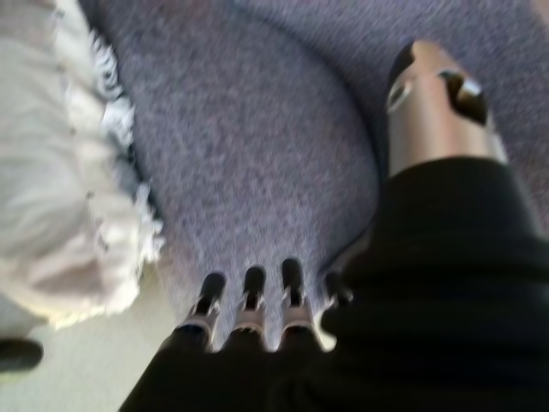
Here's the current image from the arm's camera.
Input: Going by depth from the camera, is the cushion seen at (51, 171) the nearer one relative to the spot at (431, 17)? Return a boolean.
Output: true
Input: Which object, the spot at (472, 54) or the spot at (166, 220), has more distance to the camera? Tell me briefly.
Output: The spot at (472, 54) is deeper.
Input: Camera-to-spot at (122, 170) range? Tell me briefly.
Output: Roughly 30.9 centimeters.
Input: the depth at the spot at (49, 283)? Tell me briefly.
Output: The camera is 23.9 centimeters from the spot at (49, 283).
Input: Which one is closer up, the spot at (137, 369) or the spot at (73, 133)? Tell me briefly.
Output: The spot at (73, 133), I think.
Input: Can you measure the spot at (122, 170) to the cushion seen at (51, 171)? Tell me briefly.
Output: I get 6.6 centimeters.
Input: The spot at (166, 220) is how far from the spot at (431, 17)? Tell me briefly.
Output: Just about 66.2 centimeters.
